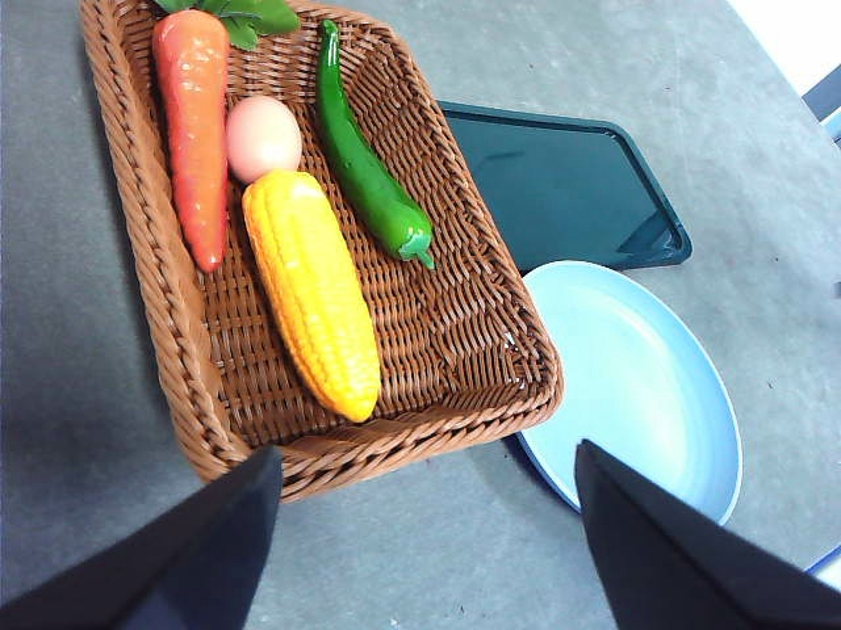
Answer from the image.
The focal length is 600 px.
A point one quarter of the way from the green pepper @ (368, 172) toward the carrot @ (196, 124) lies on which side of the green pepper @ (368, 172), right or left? left
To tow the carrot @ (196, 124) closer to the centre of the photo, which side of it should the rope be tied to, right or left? right
